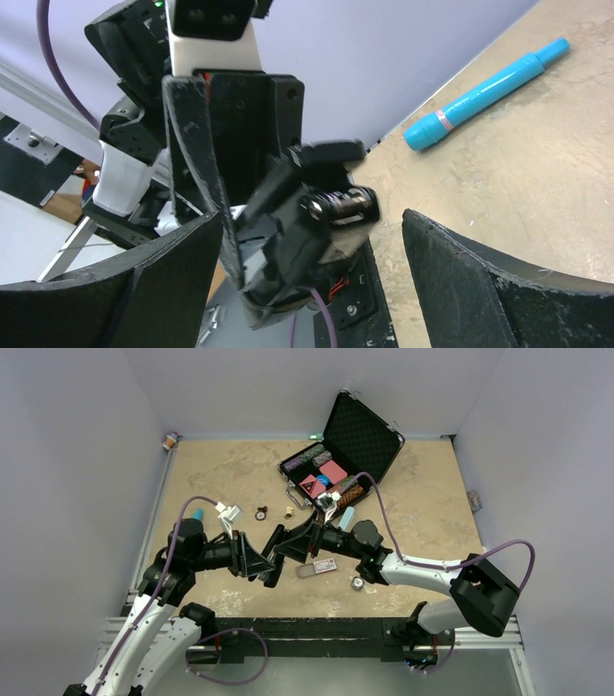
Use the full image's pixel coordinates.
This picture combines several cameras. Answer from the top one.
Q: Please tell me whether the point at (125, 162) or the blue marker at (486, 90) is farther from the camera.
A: The blue marker at (486, 90).
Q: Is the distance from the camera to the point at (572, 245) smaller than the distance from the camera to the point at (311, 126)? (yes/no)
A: Yes.
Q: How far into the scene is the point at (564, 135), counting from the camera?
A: About 346 mm.
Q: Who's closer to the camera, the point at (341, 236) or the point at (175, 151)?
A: The point at (341, 236).
